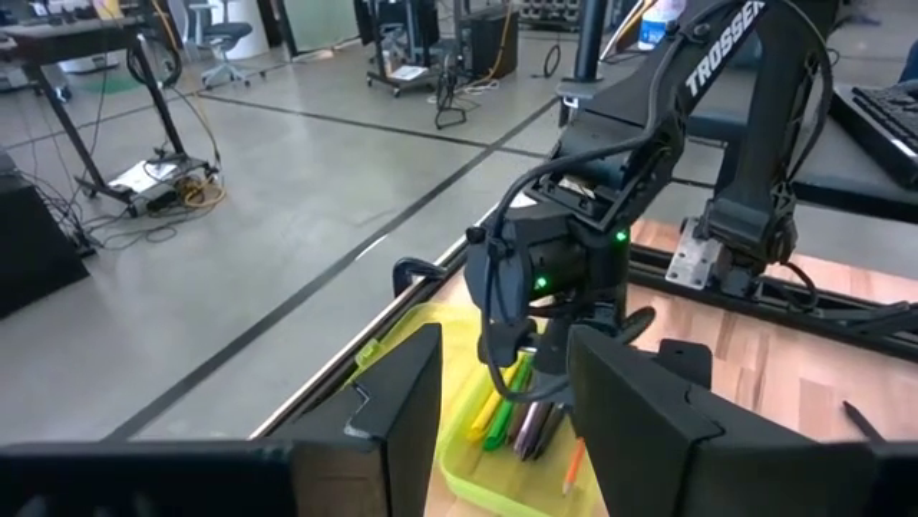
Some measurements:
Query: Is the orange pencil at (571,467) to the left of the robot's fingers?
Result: nope
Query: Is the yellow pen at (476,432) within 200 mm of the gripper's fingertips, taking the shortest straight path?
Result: nope
